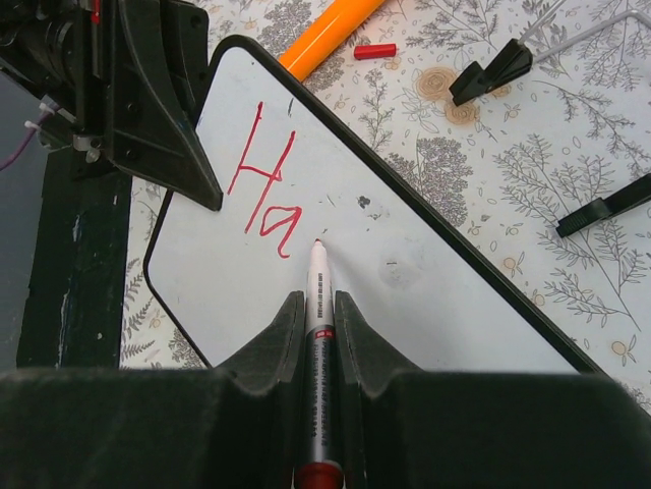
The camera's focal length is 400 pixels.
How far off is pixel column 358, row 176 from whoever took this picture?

Pixel column 358, row 176 appears at a camera distance of 18.2 centimeters.

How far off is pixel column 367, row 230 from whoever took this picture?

Pixel column 367, row 230 appears at a camera distance of 18.6 centimeters.

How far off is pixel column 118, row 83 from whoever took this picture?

Pixel column 118, row 83 appears at a camera distance of 22.8 centimeters.

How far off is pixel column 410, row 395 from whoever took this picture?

Pixel column 410, row 395 appears at a camera distance of 3.3 centimeters.

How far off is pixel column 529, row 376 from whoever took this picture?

Pixel column 529, row 376 appears at a camera distance of 3.4 centimeters.

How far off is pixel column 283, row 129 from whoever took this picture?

Pixel column 283, row 129 appears at a camera distance of 19.9 centimeters.

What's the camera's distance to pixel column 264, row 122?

The scene depth at pixel column 264, row 122 is 20.3 centimeters.

